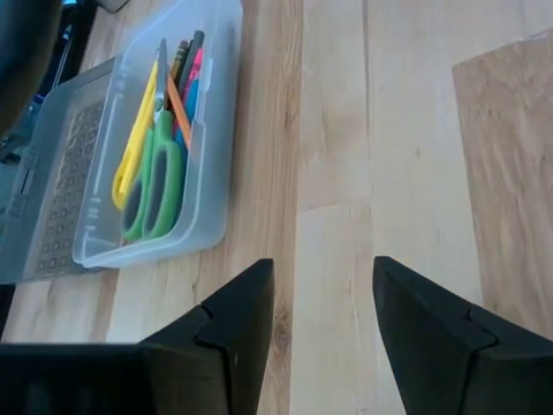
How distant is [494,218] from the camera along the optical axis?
0.456ft

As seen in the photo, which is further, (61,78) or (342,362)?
(61,78)

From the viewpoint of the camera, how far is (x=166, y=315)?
0.249 metres

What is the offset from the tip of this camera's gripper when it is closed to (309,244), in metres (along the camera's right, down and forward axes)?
(0.002, -0.001, 0.083)

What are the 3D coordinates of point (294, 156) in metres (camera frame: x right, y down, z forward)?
(0.011, -0.030, 0.218)

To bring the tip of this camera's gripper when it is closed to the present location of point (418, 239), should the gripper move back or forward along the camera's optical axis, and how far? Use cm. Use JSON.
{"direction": "forward", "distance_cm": 4.7}

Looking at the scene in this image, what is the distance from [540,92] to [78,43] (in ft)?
2.018

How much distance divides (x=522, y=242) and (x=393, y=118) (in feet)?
0.273

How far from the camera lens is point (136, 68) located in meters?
0.368

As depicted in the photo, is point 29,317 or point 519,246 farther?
point 29,317

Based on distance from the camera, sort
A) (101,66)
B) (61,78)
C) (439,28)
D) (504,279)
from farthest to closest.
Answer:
1. (61,78)
2. (101,66)
3. (439,28)
4. (504,279)

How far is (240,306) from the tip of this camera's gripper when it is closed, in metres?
0.041

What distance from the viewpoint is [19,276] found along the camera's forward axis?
1.244 ft

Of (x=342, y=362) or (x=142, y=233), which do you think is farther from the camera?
(x=142, y=233)

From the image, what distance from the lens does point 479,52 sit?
0.164 m

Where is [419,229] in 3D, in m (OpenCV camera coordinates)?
(0.061, 0.010, 0.157)

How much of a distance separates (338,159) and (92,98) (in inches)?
13.30

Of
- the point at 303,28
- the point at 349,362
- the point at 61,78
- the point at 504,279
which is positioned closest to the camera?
the point at 504,279

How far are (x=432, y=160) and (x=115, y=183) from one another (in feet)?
0.810

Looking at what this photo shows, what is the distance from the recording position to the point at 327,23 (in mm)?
236

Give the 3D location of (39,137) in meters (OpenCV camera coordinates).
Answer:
(-0.280, -0.083, 0.451)

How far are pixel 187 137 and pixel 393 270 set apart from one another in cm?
20.0

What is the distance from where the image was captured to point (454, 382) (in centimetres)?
6.2

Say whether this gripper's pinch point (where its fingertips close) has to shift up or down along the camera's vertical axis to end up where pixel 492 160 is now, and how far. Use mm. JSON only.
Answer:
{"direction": "up", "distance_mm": 39}

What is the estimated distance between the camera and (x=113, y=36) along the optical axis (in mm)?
499

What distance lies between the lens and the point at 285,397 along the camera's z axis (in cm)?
17.4

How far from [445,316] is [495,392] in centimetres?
1.7
